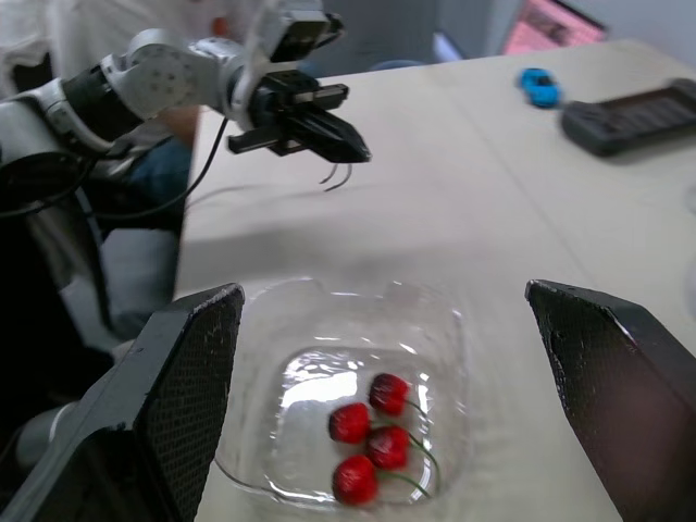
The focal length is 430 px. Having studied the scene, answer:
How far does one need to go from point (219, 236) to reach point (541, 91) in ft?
1.62

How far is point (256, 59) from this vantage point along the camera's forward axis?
0.33 meters

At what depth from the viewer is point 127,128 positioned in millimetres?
359

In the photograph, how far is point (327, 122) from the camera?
331mm

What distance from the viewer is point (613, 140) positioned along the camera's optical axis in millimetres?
497

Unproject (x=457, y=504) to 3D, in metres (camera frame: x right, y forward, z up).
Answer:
(0.069, 0.266, -0.153)

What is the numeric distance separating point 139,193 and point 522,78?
751 mm

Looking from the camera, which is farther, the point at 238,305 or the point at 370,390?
the point at 370,390

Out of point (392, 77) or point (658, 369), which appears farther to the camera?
point (392, 77)

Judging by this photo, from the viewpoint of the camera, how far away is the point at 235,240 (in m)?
0.46

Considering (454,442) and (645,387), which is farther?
(454,442)

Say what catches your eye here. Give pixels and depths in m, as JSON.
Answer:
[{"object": "thin bare cherry stem", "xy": [337, 186], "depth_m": 0.510}]

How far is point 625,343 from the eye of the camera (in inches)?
2.67

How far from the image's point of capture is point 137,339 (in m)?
0.07

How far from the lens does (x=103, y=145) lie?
358 mm

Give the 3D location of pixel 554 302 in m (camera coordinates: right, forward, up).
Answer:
(0.045, 0.092, -0.009)

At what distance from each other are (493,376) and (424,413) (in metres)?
0.06

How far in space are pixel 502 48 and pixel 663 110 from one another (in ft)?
2.11
